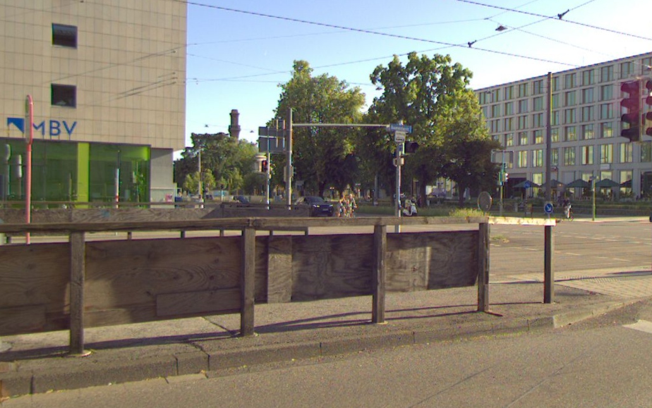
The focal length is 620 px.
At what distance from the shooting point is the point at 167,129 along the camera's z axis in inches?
1556

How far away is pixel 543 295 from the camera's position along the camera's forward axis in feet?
26.4

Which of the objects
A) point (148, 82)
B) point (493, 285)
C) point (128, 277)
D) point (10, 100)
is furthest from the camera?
point (148, 82)

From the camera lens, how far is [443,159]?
61.0 m

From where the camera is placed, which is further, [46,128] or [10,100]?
[10,100]

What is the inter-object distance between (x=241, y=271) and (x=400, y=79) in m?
62.4

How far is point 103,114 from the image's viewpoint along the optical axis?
3787 cm

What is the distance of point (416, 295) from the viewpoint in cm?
813

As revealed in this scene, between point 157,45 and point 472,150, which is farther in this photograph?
point 472,150

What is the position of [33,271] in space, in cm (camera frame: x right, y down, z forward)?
(-230, 51, 514)

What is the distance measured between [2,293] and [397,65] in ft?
207

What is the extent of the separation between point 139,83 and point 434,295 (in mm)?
34139

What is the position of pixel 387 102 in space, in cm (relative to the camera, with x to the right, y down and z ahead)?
(677, -1052, 6680)

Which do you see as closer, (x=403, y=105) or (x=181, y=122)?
(x=181, y=122)

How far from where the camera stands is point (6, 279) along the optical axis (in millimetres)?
5073

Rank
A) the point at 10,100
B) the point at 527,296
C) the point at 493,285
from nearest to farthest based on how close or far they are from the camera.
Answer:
1. the point at 527,296
2. the point at 493,285
3. the point at 10,100

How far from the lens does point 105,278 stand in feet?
17.6

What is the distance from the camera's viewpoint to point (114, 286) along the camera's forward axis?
5.39 meters

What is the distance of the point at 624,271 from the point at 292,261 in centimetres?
714

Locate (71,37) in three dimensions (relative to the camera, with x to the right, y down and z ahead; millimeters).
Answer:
(-14659, -9302, 37259)

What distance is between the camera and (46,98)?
36.6 meters

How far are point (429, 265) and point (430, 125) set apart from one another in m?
56.3

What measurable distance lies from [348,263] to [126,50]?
35.4 meters
